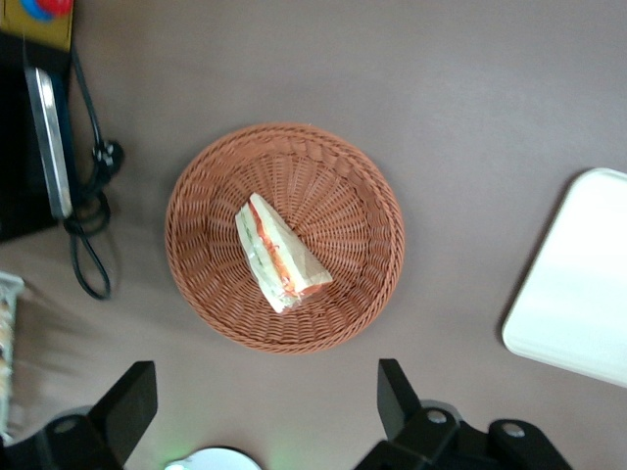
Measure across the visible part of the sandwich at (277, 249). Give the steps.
Real size ~ 7.0 cm
Opposite edges: (251, 272), (295, 235)
Size in pixels = sqrt((295 - 251)**2 + (272 - 235)**2) = 57 px
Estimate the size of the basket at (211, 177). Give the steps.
Real size ~ 29.2 cm
Opposite edges: (166, 238), (405, 238)
Size in pixels = 405 - 166 = 239 px
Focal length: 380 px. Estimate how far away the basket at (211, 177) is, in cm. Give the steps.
Depth = focal length * real size / size in pixels = 380 * 29.2 / 239 = 46.4 cm
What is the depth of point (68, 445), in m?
0.10
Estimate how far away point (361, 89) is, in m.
0.46
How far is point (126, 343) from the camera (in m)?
0.58
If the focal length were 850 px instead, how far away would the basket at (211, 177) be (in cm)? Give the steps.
Depth = focal length * real size / size in pixels = 850 * 29.2 / 239 = 103.8 cm
